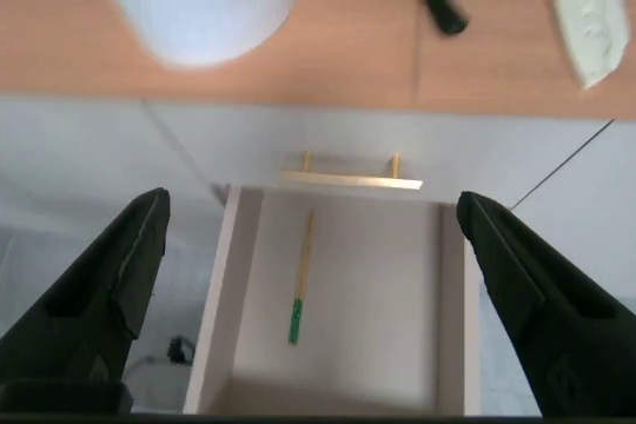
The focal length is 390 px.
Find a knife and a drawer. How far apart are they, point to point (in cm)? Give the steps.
Knife: at (594, 34), depth ~ 27.1 cm
Drawer: at (449, 318), depth ~ 56.6 cm
Gap in the image plane ~ 28.5 cm
Depth gap = 56.6 - 27.1 = 29.5 cm
Distance = sqrt(gap in the image plane**2 + depth gap**2) = sqrt(28.5**2 + 29.5**2) = 41.0 cm
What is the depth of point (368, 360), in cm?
59.7
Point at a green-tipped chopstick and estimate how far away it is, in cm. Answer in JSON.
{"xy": [302, 283], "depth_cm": 65.1}
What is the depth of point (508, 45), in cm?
27.6
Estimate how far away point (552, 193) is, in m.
0.375
